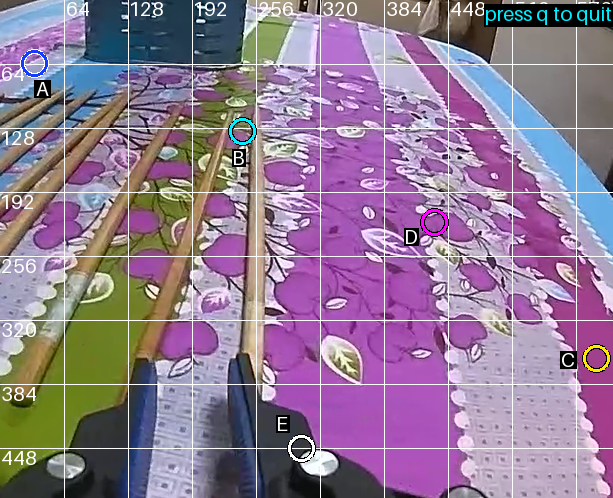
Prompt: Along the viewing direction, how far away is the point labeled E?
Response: 0.085 m

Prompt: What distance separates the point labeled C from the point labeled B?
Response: 0.232 m

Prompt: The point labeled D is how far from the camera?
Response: 0.238 m

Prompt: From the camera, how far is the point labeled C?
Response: 0.179 m

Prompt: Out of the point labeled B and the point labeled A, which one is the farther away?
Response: The point labeled A

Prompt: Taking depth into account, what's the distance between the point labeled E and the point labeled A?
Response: 0.422 m

